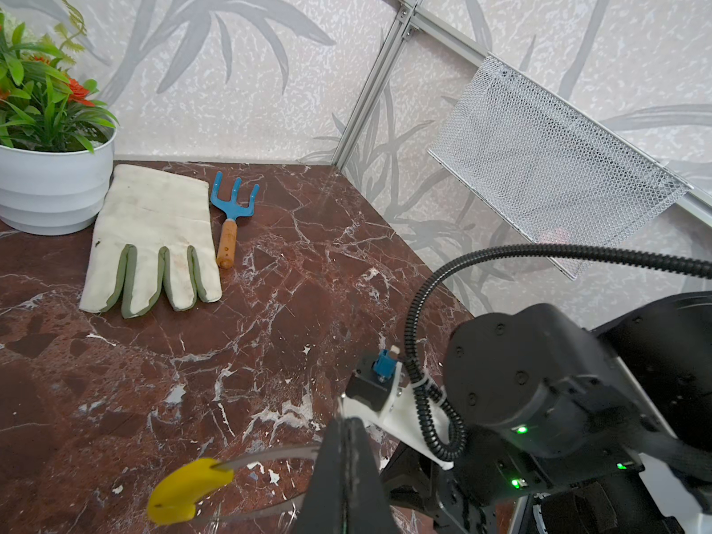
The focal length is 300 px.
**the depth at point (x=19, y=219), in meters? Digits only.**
0.30

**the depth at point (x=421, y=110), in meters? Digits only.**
0.72

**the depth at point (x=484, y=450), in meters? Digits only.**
0.21

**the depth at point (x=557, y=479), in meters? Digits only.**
0.19

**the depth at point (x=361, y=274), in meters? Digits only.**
0.57

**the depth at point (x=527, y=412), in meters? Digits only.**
0.14

